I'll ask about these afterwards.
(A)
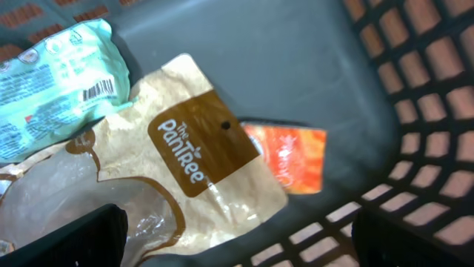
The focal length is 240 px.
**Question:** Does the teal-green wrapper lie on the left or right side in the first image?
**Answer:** Left

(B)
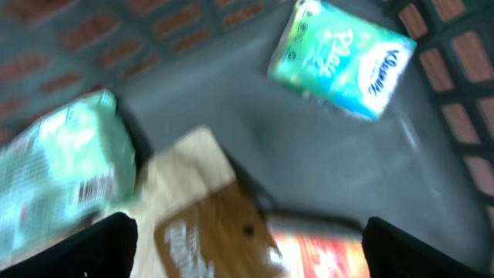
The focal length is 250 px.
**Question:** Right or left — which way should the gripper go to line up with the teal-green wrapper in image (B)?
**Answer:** Right

